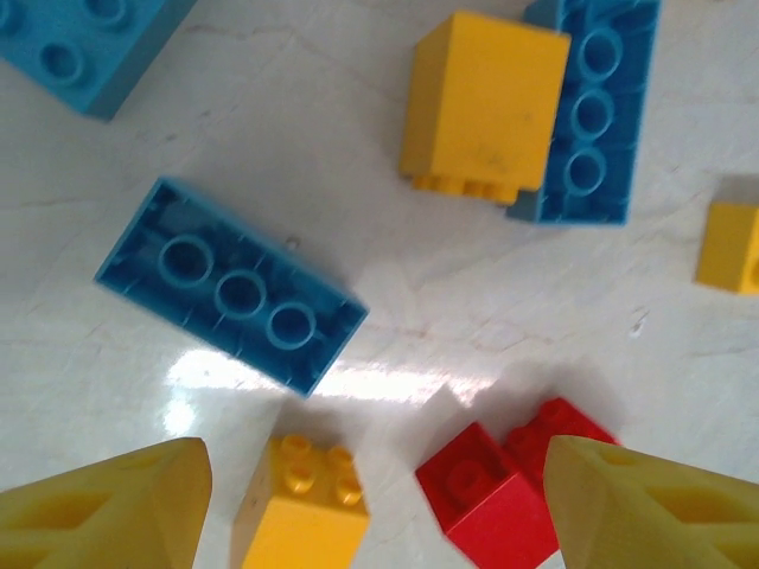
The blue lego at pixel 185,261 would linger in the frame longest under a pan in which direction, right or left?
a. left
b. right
a
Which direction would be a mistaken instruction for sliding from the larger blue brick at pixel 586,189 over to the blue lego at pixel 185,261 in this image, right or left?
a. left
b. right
b
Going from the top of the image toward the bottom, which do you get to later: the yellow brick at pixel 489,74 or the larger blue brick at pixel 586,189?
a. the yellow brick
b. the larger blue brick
b
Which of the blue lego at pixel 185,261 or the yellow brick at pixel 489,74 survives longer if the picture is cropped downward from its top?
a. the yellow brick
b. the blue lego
b
